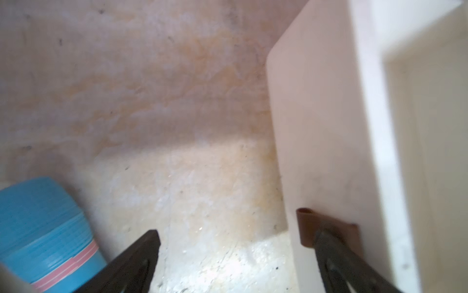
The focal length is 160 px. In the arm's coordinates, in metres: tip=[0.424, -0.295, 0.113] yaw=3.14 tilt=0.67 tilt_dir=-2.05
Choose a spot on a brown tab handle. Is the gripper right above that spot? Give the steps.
Brown tab handle: at (328, 228)
Going straight down, the gripper lands at: (206, 201)
Error right in the picture: about 0.045 m
Error up in the picture: about 0.006 m (as if seen from straight overhead; perspective puts the point's pixel below the landing spot)
Picture right, in the arm's axes = (cos(yaw), sin(yaw)) = (cos(3.14), sin(3.14)) = (-1.000, 0.002)
Picture up, in the arm's axes = (-sin(yaw), cos(yaw)) = (-0.002, -1.000)
Move = error right * picture right + error up * picture up = 0.045 * (-1.000, 0.002) + 0.006 * (-0.002, -1.000) = (-0.045, -0.006) m
Target = tip + move = (0.424, -0.295) + (-0.045, -0.006) = (0.379, -0.301) m
Length of the move = sqrt((-0.045)^2 + (-0.006)^2) = 0.045 m
Lined up (within 0.02 m)? 0.045 >= 0.02, so no
